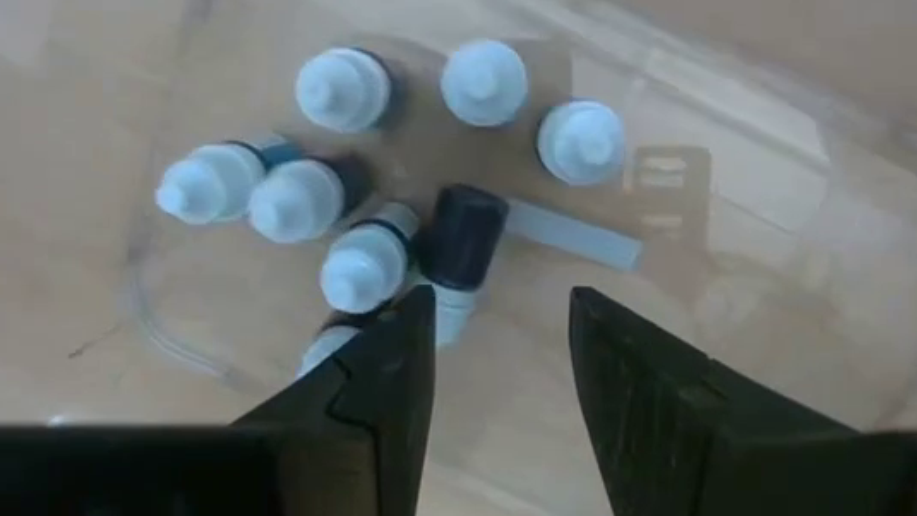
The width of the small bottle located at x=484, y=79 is 17 mm.
